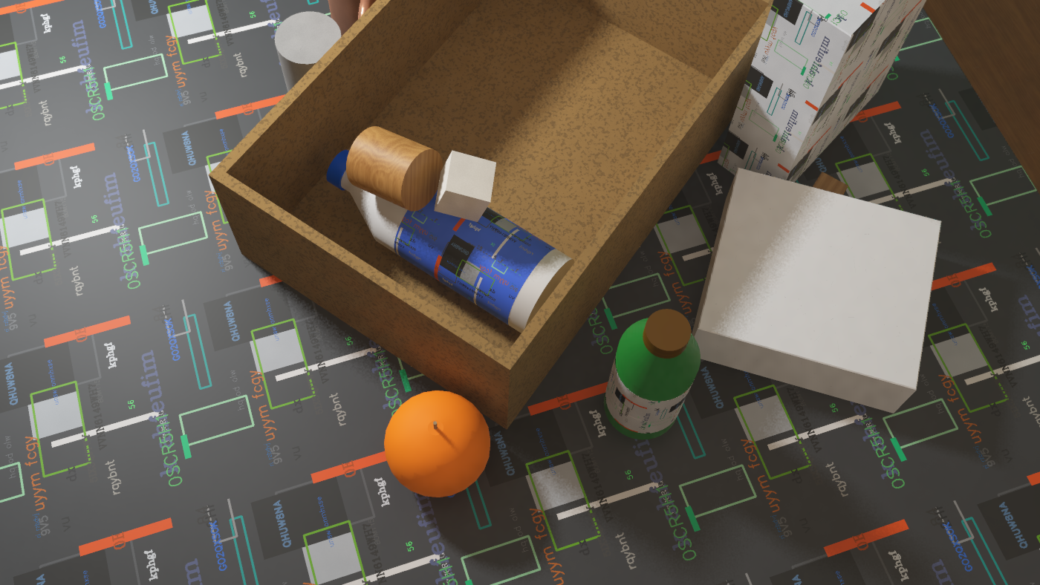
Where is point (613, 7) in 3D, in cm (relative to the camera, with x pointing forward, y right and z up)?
(98.4, 8.3, 25.3)

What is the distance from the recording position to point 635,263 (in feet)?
2.951

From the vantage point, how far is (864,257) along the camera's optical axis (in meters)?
0.849

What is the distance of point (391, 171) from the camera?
79.2 cm

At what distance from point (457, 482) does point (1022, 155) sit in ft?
4.175

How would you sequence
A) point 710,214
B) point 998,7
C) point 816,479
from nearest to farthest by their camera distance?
point 816,479 → point 710,214 → point 998,7

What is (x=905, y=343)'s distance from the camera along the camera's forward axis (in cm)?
81.8

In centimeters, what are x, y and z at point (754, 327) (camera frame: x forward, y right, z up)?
(82.0, 17.4, -2.6)

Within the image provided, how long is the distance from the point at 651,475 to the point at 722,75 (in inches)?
12.03

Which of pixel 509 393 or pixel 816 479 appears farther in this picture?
pixel 816 479

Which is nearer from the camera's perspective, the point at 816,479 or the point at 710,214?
the point at 816,479

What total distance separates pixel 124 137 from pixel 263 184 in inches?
6.94

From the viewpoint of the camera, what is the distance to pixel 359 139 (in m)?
0.809

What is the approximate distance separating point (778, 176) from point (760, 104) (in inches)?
2.90

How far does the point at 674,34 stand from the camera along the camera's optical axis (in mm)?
963

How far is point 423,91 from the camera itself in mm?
964

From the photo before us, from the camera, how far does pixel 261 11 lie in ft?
3.286
